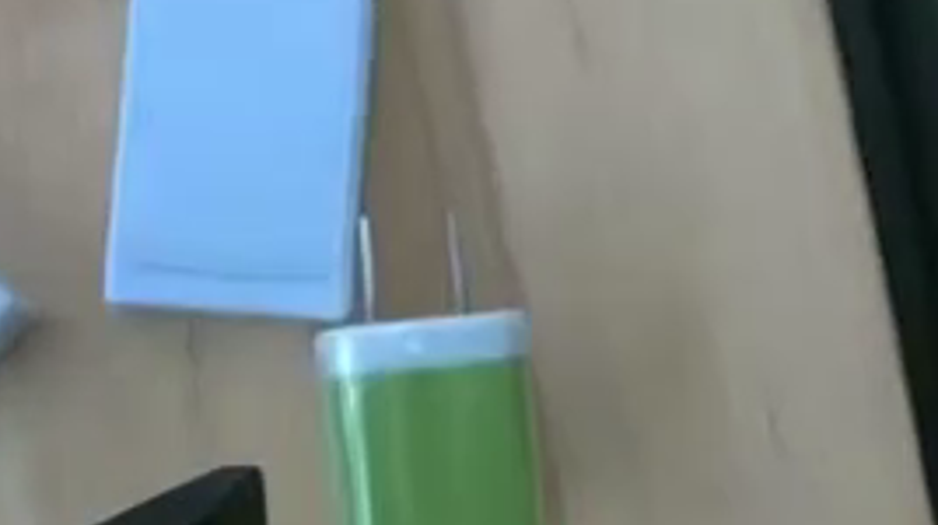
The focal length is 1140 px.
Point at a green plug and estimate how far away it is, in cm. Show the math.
Pixel: (432, 446)
Edges: (329, 459), (534, 436)
Span in the image = sqrt((534 - 329)^2 + (459 - 436)^2) = 206 px
Physical span: about 2.7 cm
Distance from the camera = focal length * physical span / span in the image = 1140 * 2.7 / 206 = 14.9 cm
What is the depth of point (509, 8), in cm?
18.3
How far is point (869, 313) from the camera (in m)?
0.19
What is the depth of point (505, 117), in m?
0.18
